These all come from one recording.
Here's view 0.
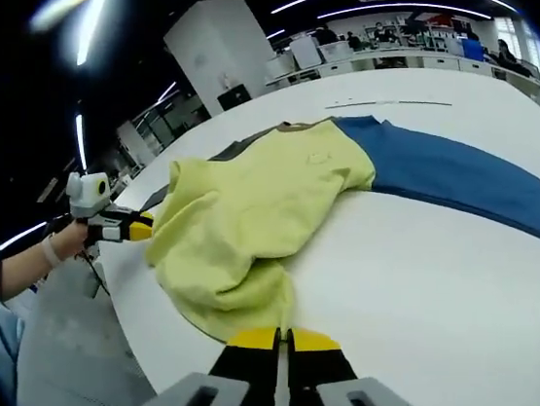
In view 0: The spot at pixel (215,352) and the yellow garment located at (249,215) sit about 5.1in from each other.
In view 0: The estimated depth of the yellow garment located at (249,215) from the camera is 8.0in.
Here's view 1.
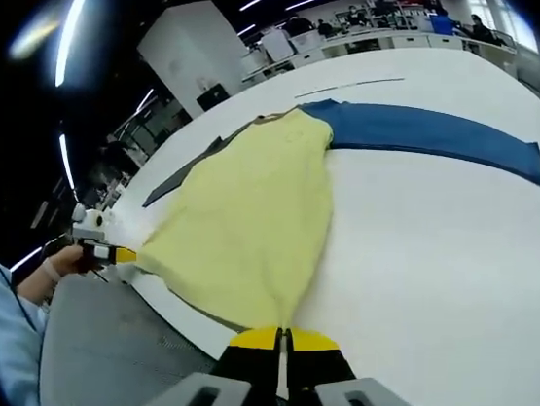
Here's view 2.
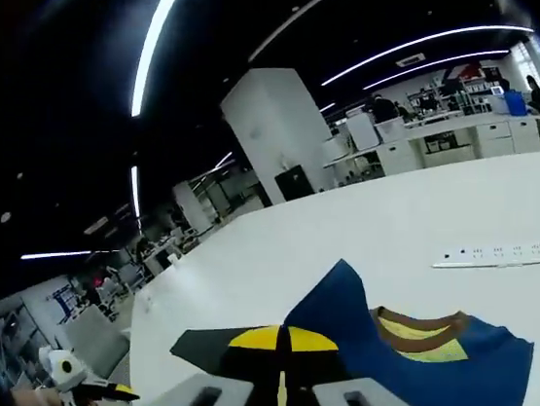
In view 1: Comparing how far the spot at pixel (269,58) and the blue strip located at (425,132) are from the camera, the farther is the spot at pixel (269,58).
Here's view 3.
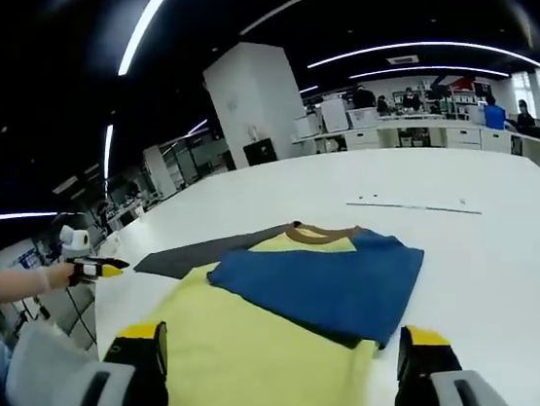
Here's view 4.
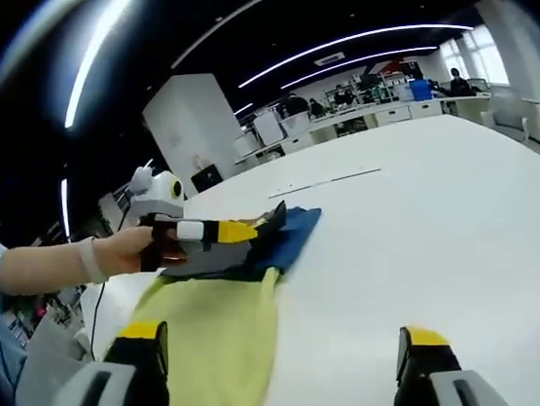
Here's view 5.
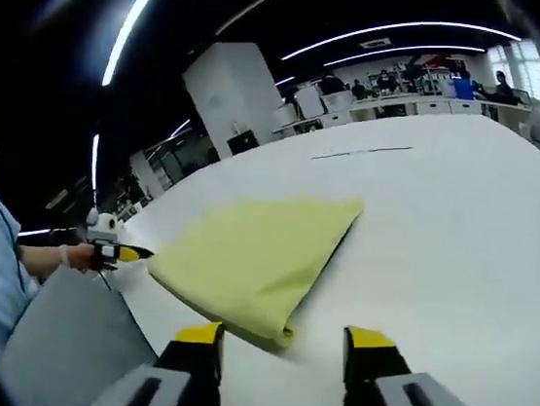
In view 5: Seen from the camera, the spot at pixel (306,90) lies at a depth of 86.2in.
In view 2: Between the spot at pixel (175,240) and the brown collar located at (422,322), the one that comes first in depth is the brown collar located at (422,322).
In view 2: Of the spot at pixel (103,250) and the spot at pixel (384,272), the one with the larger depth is the spot at pixel (103,250).
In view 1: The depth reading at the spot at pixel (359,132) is 9.7in.
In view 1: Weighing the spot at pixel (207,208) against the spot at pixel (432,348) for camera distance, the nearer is the spot at pixel (432,348).
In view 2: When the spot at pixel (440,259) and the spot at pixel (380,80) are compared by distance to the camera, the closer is the spot at pixel (440,259).
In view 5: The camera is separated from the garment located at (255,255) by 9.8in.
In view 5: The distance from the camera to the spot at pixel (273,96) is 120.2in.
